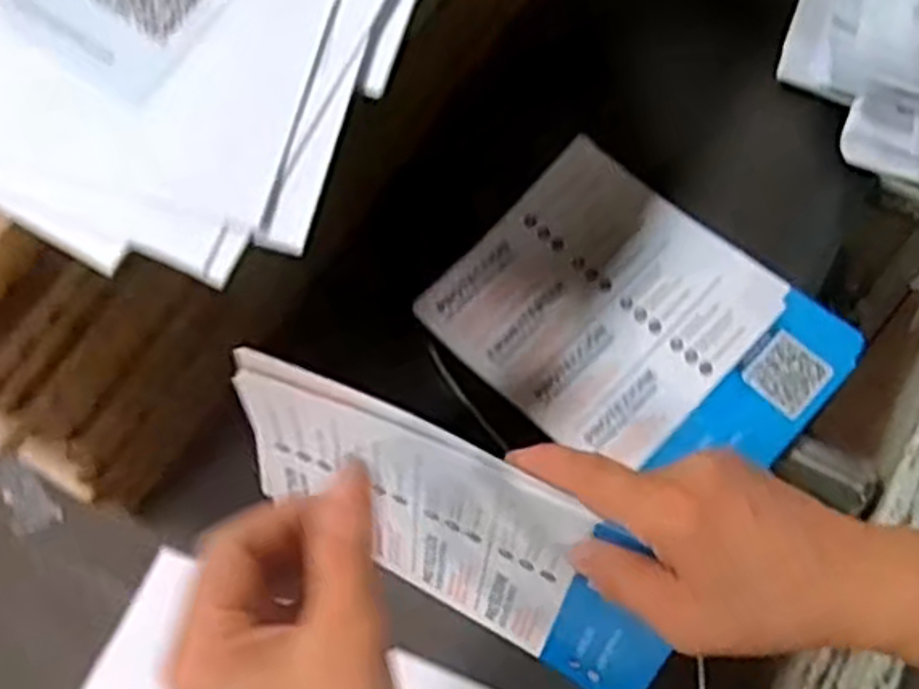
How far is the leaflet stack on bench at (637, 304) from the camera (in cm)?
54.0
